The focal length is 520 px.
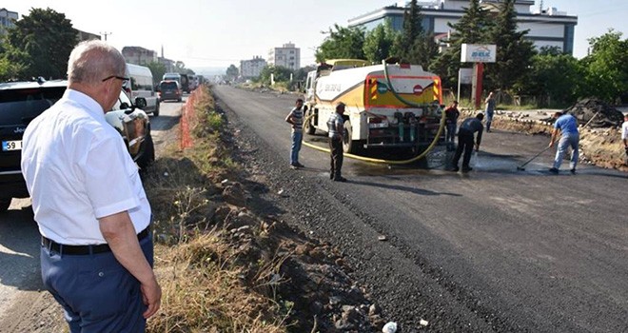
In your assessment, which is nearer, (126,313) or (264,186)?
(126,313)

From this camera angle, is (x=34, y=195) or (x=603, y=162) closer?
(x=34, y=195)

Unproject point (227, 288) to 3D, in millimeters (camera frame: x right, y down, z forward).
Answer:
(-709, 1006, 4258)

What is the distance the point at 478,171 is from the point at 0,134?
32.3 ft

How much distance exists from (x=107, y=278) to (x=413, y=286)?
3.93 metres

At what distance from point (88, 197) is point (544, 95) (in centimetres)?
4129

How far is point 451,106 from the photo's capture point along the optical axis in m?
16.8

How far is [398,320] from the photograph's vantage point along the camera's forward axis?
16.1 feet

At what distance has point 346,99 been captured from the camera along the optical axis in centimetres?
1496

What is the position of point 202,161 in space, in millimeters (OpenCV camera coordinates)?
(-2378, -111, 11000)

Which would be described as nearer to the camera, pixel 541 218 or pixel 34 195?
pixel 34 195

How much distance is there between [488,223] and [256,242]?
153 inches

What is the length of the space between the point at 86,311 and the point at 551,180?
1102cm

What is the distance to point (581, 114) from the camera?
2219cm

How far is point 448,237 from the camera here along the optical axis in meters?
7.18

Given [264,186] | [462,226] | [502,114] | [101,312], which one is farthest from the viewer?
[502,114]

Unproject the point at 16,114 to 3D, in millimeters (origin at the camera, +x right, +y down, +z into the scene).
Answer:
(-3950, -689, 6871)

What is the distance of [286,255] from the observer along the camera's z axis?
5.41 metres

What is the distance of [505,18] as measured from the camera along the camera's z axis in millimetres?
38781

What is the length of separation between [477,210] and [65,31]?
38304 millimetres

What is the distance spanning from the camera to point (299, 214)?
28.4 feet

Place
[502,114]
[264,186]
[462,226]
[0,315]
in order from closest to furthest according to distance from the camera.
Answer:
1. [0,315]
2. [462,226]
3. [264,186]
4. [502,114]

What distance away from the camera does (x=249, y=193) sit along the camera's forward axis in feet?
32.7
